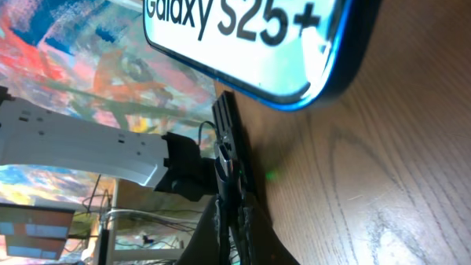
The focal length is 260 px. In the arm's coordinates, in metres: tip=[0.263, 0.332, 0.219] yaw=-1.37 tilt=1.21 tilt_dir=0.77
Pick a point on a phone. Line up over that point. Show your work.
Phone: at (272, 36)
Spot straight below the gripper: (453, 238)
Error right in the image ≈ 0.064 m (as if seen from straight overhead; perspective puts the point's pixel left of the landing spot)
Error up in the image ≈ 0.014 m
Image right, in the arm's axes = (cos(yaw), sin(yaw)) = (cos(-1.37), sin(-1.37)) = (0.199, -0.980)
Image up, in the arm's axes = (-sin(yaw), cos(yaw)) = (0.980, 0.199)
Move = error right * image right + error up * image up = 0.064 * (0.199, -0.980) + 0.014 * (0.980, 0.199) = (0.026, -0.060) m
Target = tip + move = (0.263, 0.332) + (0.026, -0.060) = (0.289, 0.272) m
Length of the move = sqrt(0.026^2 + (-0.060)^2) = 0.065 m
Lined up before moving (within 0.02 m)? 0.065 >= 0.02, so no
